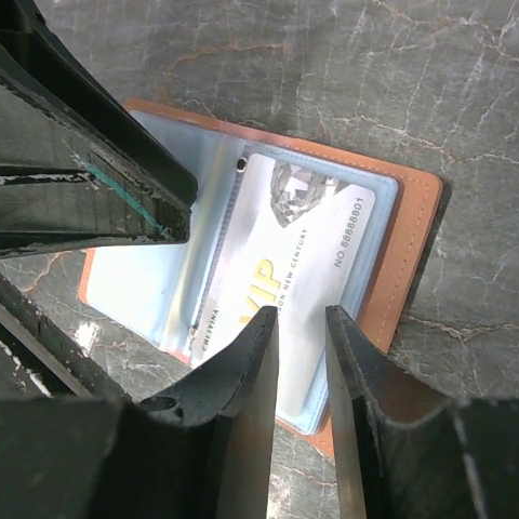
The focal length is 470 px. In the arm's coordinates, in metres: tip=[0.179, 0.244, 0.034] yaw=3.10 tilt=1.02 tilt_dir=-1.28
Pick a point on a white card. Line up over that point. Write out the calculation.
White card: pixel (300, 211)
Where the gripper would land: (336, 310)
Error right in the image ≈ -0.012 m
Error up in the image ≈ 0.037 m
Image right, in the arm's axes = (cos(yaw), sin(yaw)) = (cos(3.10), sin(3.10)) = (-0.999, 0.042)
Image up, in the arm's axes = (-sin(yaw), cos(yaw)) = (-0.042, -0.999)
Move = error right · image right + error up · image up = -0.012 · (-0.999, 0.042) + 0.037 · (-0.042, -0.999) = (0.010, -0.037) m
New position = tip + move = (0.179, 0.244) + (0.010, -0.037) = (0.189, 0.207) m
Distance to move = √(0.010² + (-0.037)²) = 0.038 m
Lined up before moving (within 0.02 m)? 0.038 ≥ 0.02, so no
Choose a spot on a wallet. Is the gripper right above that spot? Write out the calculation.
Wallet: pixel (157, 314)
Where the gripper would land: (336, 310)
Error right in the image ≈ -0.084 m
Error up in the image ≈ -0.003 m
Image right, in the arm's axes = (cos(yaw), sin(yaw)) = (cos(3.10), sin(3.10)) = (-0.999, 0.042)
Image up, in the arm's axes = (-sin(yaw), cos(yaw)) = (-0.042, -0.999)
Move = error right · image right + error up · image up = -0.084 · (-0.999, 0.042) + (-0.003) · (-0.042, -0.999) = (0.084, -0.001) m
New position = tip + move = (0.179, 0.244) + (0.084, -0.001) = (0.263, 0.243) m
Distance to move = √(0.084² + (-0.001)²) = 0.084 m
Lined up (within 0.02 m)? 0.084 ≥ 0.02, so no
